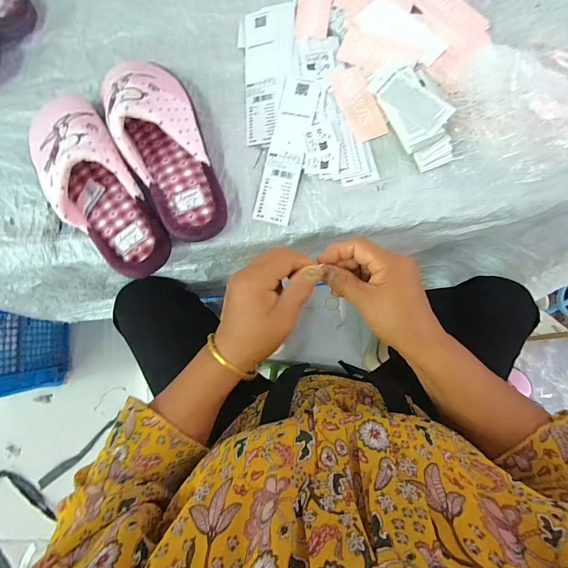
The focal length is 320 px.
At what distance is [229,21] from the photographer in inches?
16.76

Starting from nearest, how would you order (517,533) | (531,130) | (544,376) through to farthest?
(517,533)
(531,130)
(544,376)

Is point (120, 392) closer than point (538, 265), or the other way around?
point (538, 265)

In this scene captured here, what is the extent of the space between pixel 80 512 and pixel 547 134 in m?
0.591

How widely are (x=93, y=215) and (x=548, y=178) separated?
20.68 inches

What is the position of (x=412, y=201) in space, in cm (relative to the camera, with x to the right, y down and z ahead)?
(15.4, -9.9, 38.0)

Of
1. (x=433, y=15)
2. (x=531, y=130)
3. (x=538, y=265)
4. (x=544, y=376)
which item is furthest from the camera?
(x=544, y=376)

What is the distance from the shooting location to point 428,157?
0.373 m

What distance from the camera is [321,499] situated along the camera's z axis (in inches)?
8.22

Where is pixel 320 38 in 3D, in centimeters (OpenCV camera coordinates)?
(4.7, -31.6, 40.7)

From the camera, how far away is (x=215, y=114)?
16.20 inches

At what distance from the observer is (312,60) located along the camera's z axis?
1.313 feet

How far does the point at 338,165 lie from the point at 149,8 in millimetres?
347

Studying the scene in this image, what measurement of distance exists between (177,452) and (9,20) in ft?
1.926

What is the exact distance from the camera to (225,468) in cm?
24.5

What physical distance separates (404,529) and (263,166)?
0.368 meters

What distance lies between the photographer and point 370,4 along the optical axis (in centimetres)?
40.4

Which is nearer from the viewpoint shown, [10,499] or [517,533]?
[517,533]

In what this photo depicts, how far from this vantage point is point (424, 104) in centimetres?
35.2

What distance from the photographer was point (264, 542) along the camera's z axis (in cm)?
18.0

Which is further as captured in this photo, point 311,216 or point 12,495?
point 12,495

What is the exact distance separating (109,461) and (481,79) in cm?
54.4

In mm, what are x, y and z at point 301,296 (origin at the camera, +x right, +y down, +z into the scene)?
(16, 12, 292)
